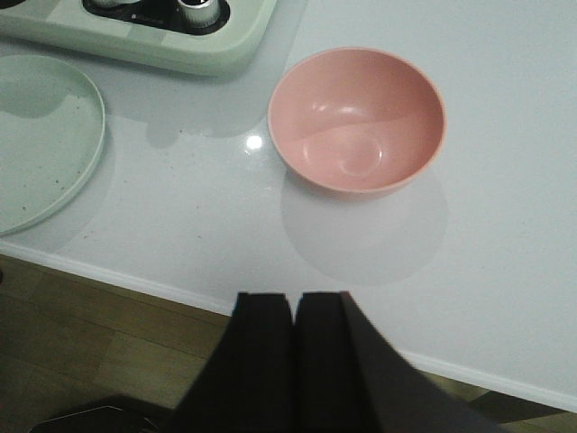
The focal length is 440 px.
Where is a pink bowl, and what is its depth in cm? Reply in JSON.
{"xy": [357, 116], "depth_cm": 38.8}
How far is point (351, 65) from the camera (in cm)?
37.4
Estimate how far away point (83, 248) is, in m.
0.356
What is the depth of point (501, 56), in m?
0.431
